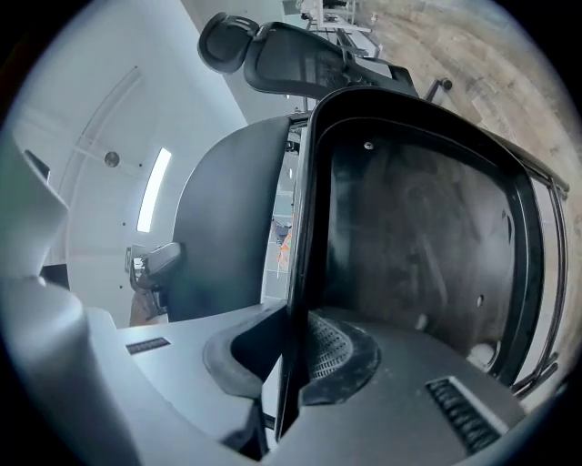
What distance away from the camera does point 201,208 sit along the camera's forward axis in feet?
0.627

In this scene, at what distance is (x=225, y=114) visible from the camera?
6.456ft

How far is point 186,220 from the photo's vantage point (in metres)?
0.188

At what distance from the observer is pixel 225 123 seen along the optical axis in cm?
218.5

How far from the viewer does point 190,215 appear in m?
0.189

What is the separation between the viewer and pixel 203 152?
2656mm

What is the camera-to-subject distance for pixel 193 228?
18.7cm
